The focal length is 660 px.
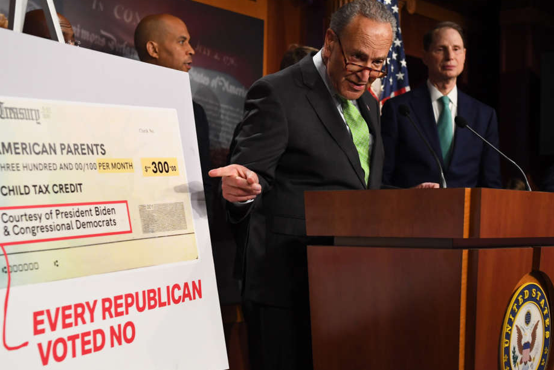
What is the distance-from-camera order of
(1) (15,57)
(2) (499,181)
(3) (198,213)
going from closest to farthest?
(1) (15,57)
(3) (198,213)
(2) (499,181)

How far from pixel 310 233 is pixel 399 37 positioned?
8.39 feet

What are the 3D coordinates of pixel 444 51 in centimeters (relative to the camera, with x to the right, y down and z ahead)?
(78, -62, 313)

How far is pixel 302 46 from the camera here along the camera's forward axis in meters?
3.14

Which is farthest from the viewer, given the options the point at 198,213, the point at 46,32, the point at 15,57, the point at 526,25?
the point at 526,25

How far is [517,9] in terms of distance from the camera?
5778 mm

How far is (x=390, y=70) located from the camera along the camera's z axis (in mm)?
3911

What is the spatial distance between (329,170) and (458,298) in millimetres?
567

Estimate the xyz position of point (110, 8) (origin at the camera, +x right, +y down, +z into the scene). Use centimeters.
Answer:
(-77, -82, 305)

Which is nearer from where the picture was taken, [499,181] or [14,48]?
[14,48]

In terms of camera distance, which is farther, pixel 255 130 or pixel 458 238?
pixel 255 130

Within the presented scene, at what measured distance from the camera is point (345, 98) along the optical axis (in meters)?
1.97

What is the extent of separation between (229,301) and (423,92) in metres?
1.37

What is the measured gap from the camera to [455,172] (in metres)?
2.83

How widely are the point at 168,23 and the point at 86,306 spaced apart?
77.2 inches

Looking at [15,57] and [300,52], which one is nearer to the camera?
[15,57]

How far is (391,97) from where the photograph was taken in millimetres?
3740

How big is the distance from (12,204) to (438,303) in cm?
91

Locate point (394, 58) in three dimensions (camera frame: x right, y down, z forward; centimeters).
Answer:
(69, -74, 394)

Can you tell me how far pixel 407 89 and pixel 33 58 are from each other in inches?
116

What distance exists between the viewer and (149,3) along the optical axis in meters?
3.23

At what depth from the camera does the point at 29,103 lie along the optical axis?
1.32 meters

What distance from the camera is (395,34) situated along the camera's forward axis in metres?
3.91
